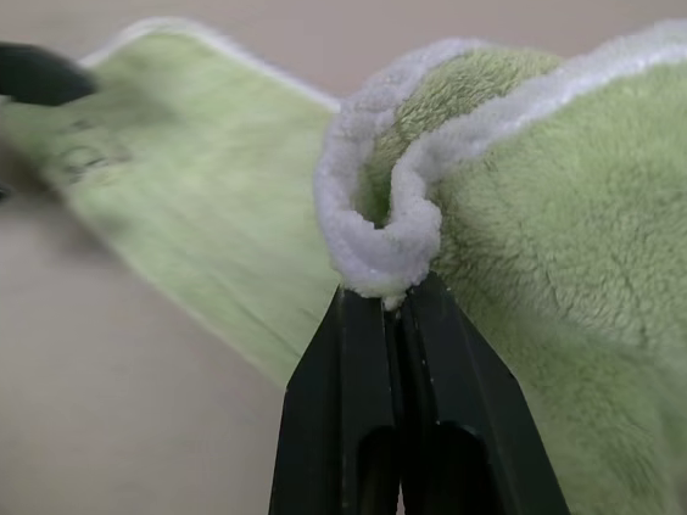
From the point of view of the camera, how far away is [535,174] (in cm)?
9.5

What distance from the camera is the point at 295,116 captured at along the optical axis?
0.796 feet

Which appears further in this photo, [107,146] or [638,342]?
[107,146]

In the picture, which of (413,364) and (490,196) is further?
(490,196)

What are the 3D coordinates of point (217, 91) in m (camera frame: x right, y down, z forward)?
(-0.070, -0.092, 0.265)

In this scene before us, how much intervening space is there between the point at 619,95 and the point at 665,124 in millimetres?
11

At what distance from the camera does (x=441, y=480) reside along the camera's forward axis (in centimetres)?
6.4

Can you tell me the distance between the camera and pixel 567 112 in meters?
0.097

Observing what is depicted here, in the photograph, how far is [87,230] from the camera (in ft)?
0.736

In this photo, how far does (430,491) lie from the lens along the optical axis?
65 mm

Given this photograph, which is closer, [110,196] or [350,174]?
[350,174]

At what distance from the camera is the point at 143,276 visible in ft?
0.668

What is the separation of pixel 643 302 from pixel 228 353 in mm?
133

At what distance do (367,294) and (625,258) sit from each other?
0.052m

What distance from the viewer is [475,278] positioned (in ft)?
0.315

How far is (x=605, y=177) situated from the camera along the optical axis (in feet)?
0.301

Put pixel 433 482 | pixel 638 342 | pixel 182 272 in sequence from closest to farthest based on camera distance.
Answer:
pixel 433 482 → pixel 638 342 → pixel 182 272

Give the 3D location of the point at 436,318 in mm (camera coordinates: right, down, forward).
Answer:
(14, 9, 72)

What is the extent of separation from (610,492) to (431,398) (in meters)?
0.044

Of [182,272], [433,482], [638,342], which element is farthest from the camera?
[182,272]

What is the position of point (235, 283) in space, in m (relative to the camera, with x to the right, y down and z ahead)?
(-0.043, 0.010, 0.192)

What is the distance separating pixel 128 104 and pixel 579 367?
268 millimetres

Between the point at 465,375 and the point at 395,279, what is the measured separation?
1.9 cm
